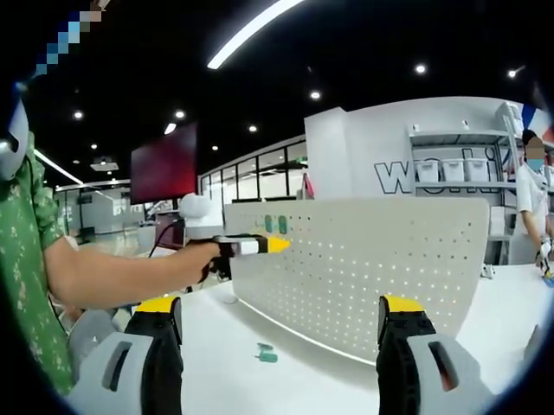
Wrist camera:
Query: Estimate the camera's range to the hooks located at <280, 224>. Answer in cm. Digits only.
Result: 43.8
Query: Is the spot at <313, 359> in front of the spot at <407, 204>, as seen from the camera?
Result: No
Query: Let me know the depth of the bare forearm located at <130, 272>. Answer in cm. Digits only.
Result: 19.4
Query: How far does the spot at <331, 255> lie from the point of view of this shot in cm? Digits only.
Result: 34.7
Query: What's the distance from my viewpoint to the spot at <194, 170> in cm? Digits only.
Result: 72.3
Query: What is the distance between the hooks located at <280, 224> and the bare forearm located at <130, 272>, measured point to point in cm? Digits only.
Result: 33.8
